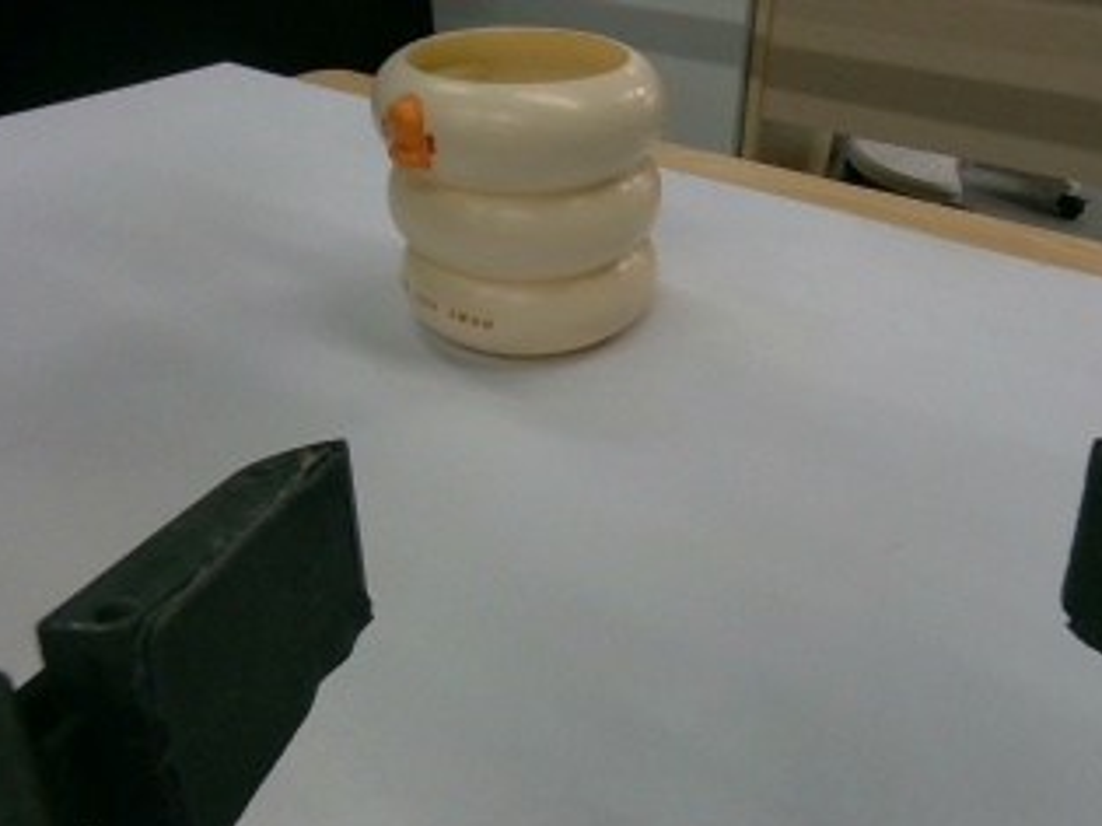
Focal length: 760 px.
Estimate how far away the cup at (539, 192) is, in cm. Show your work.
True span ≈ 9.6 cm
Opposite edges: (390, 192), (659, 192)
Span in pixels = 659 − 390 = 269 px
Distance from the camera = focal length × true span ÷ span in pixels = 760 × 9.6 ÷ 269 = 27.1 cm
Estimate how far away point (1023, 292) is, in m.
0.35
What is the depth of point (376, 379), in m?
0.28
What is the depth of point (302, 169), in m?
0.43
